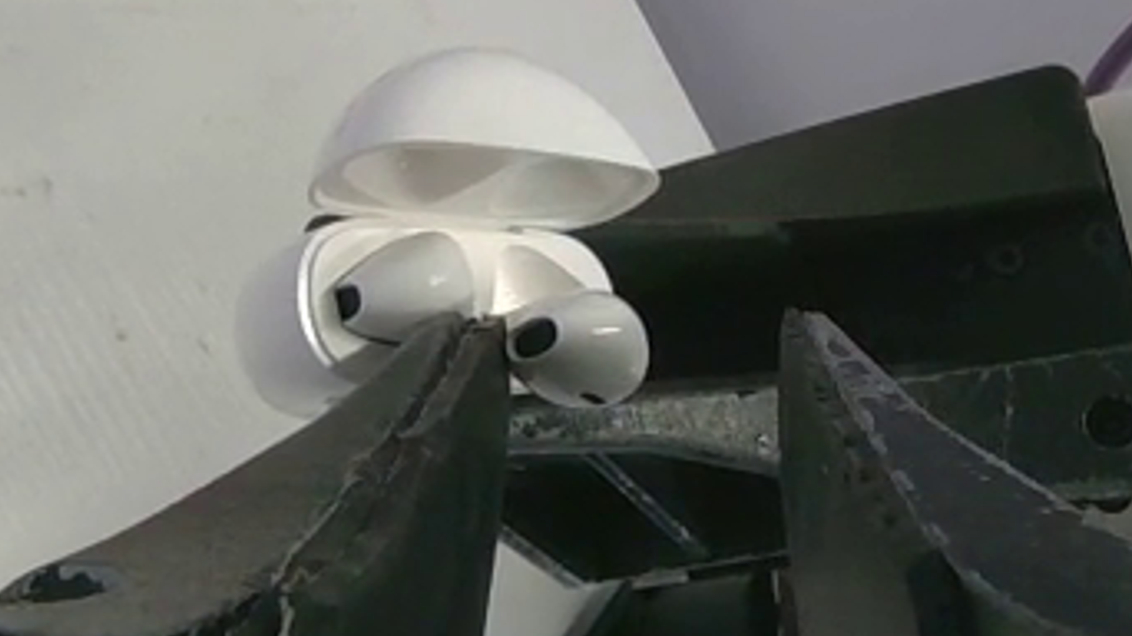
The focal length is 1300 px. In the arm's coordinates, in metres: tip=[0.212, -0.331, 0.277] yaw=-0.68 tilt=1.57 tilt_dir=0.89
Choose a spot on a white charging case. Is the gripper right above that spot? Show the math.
White charging case: pixel (474, 144)
Going straight down, the gripper lands at: (555, 372)
Error right in the image: about -0.022 m
Error up in the image: about 0.017 m
Image right, in the arm's axes = (cos(yaw), sin(yaw)) = (cos(-0.68), sin(-0.68)) = (0.778, -0.629)
Image up, in the arm's axes = (-sin(yaw), cos(yaw)) = (0.629, 0.778)
Move = error right * image right + error up * image up = -0.022 * (0.778, -0.629) + 0.017 * (0.629, 0.778) = (-0.006, 0.027) m
Target = tip + move = (0.212, -0.331) + (-0.006, 0.027) = (0.206, -0.304) m
Distance to move = sqrt((-0.006)^2 + 0.027^2) = 0.028 m
Lined up (within 0.02 m)? 0.028 >= 0.02, so no
